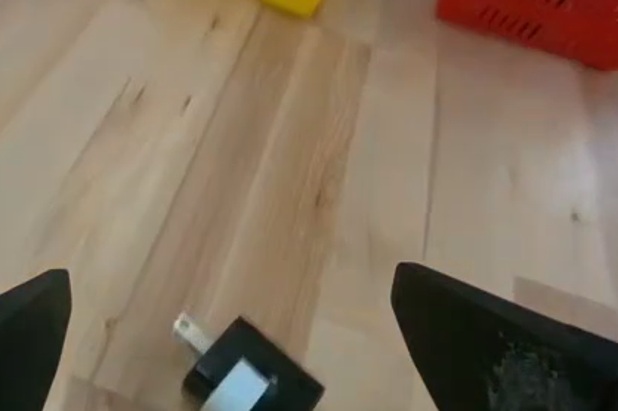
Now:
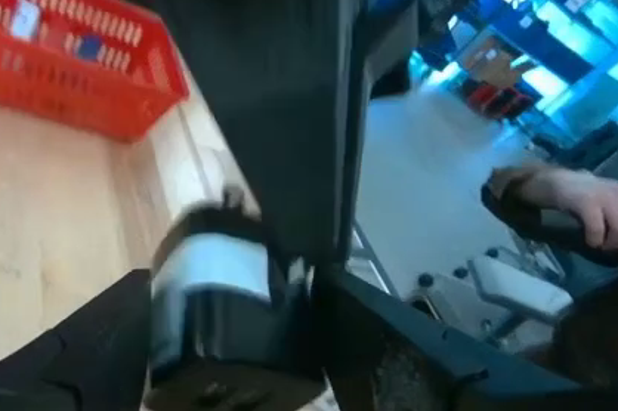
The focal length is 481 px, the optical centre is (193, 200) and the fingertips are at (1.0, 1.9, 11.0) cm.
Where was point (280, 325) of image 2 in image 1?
out of view
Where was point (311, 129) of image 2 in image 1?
out of view
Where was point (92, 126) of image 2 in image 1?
[561, 47]
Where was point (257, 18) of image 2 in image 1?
out of view
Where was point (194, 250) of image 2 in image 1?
out of view
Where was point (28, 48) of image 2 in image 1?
out of view
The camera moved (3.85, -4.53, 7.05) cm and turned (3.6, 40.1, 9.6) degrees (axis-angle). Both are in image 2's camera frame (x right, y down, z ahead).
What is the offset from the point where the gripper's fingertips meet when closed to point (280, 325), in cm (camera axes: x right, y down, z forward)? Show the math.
Match in image 1: out of view, so can't triangulate
Depth by eye ≈ 9.3 cm
Right of the camera = (x - centre x) * depth / focal length = (280 - 193) * 9.3 / 481 = 1.7 cm
Down from the camera = (y - centre y) * depth / focal length = (325 - 200) * 9.3 / 481 = 2.4 cm
From the fingertips = (right, down, depth) - fingertips = (1.7, 2.4, 9.3) - (1.0, 1.9, 11.0) = (0.7, 0.5, -1.7) cm
Between the fingers? yes
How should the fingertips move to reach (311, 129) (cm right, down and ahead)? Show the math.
Match in image 1: out of view, so can't triangulate
Depth by eye ≈ 10.2 cm
Right of the camera = (x - centre x) * depth / focal length = (311 - 193) * 10.2 / 481 = 2.5 cm
Down from the camera = (y - centre y) * depth / focal length = (129 - 200) * 10.2 / 481 = -1.5 cm
From the fingertips = (right, down, depth) - fingertips = (2.5, -1.5, 10.2) - (1.0, 1.9, 11.0) = (1.5, -3.4, -0.8) cm
Between the fingers? no
